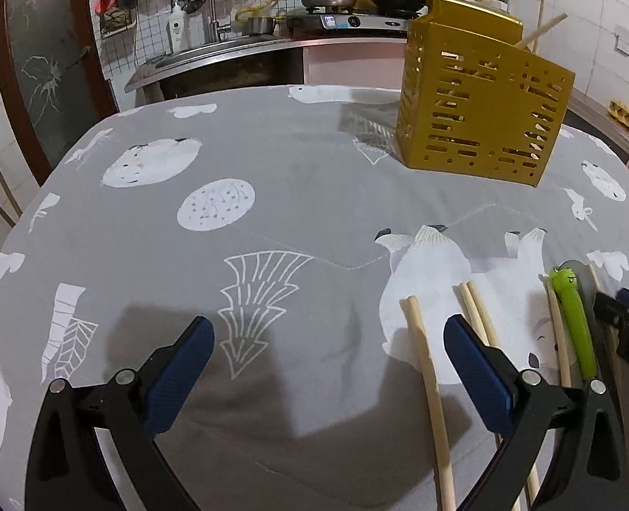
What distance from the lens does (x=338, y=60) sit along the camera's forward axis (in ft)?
2.980

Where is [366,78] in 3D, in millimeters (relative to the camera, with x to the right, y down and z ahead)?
(218, -769, 1031)

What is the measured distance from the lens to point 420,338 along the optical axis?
133 millimetres

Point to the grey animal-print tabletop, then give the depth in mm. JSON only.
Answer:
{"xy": [309, 188], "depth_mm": 212}

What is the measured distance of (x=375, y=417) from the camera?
0.110 meters

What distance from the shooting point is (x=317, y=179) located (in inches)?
8.57

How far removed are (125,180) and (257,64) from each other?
863 millimetres

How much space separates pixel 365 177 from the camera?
0.718 feet

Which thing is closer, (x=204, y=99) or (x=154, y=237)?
(x=154, y=237)

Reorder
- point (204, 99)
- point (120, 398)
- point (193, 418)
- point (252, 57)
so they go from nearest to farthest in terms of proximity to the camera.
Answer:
1. point (120, 398)
2. point (193, 418)
3. point (204, 99)
4. point (252, 57)

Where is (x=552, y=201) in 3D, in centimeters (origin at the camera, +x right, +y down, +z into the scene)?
(23.5, -5.0, 20.0)

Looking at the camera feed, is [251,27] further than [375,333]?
Yes

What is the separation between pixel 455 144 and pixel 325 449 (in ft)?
0.783

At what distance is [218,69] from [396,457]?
1.064m

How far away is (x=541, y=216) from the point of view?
0.616 ft

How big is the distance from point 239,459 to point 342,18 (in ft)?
4.055

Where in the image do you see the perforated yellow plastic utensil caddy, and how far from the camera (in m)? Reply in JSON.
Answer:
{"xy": [477, 106], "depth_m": 0.176}

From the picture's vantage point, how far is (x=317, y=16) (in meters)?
0.784

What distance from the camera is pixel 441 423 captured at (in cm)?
10.2
